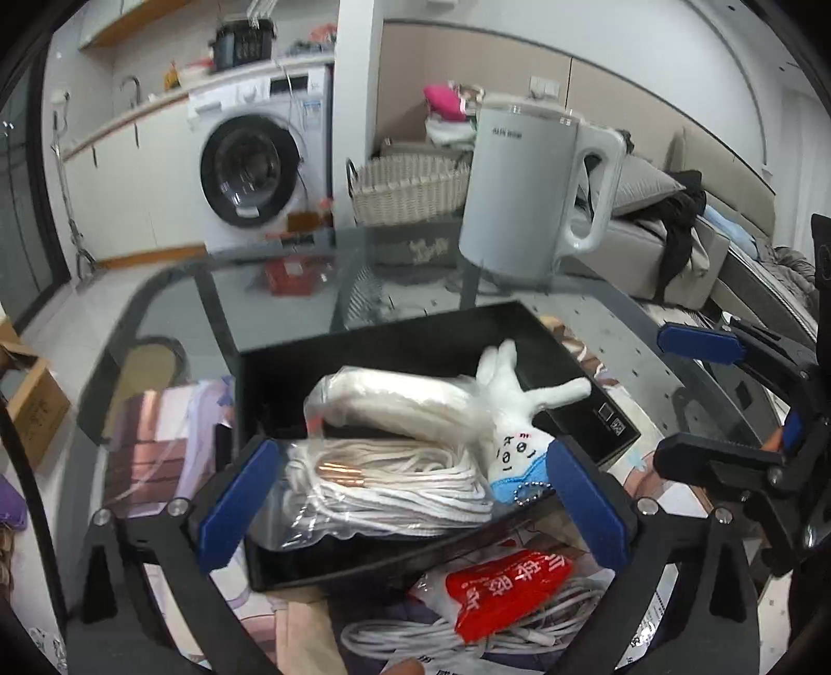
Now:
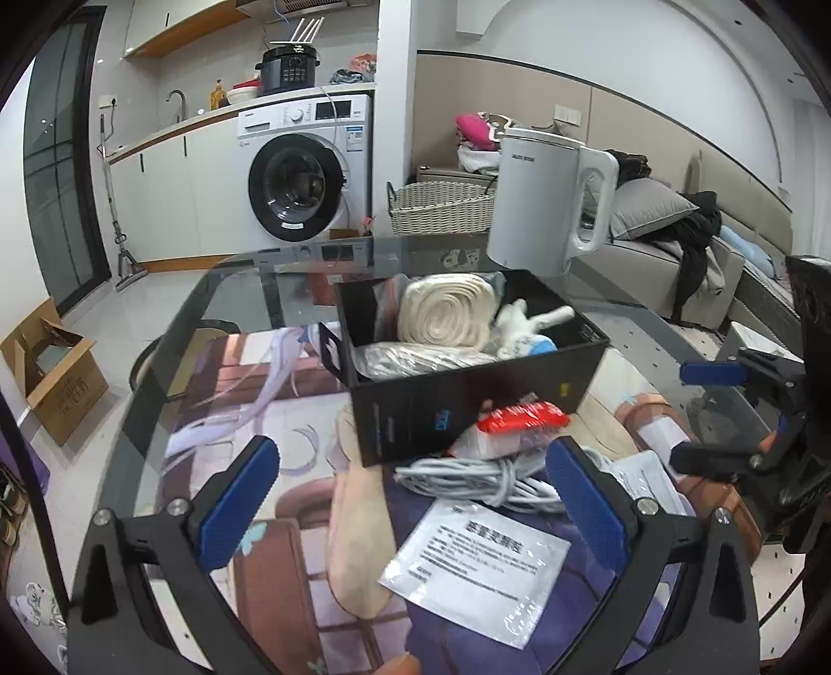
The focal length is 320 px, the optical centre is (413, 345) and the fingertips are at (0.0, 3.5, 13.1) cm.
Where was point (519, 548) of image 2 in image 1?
out of view
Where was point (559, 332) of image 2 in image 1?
[566, 410]
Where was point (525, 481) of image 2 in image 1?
[511, 632]
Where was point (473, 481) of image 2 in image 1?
[442, 641]
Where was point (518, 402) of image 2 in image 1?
[504, 545]
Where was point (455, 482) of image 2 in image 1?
[419, 640]
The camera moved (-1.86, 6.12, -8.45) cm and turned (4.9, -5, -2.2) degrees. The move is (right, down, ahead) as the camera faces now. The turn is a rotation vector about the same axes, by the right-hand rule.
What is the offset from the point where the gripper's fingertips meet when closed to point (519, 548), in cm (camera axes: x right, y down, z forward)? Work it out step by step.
Match in image 1: out of view, so can't triangulate
Depth ≈ 14.6 cm
Right of the camera ≈ 5.9 cm
Down from the camera ≈ 11.4 cm
Offset = (right, down, depth) − fingertips = (5.9, 11.4, 14.6) − (0.0, 3.5, 13.1) = (5.9, 7.9, 1.5) cm
Would the fingertips close on that exact spot? no
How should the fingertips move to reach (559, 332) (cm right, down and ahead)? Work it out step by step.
Match in image 1: (566, 410)
Lens distortion: large, but it has little effect on this depth
Without the rotation = (566, 410) rotated by (-4.9, 5, 2.2) degrees = (603, 450)
Parallax in y = 450 − 332 = 118 px
Pixels from centre = 450 − 345 = 105 px
Depth = (focal length × move down − pixels from centre × move ahead) / parallax = (320 × 6.12 − 105 × (-8.45)) / 118 = (1958.4 − (-887.25)) / 118 = 2845.65 / 118 = 24.1 cm
Right of the camera ≈ 11.9 cm
Down from the camera ≈ -1.0 cm
Offset = (right, down, depth) − fingertips = (11.9, -1.0, 24.1) − (0.0, 3.5, 13.1) = (11.9, -4.5, 11.0) cm
Would the fingertips close on that exact spot? no
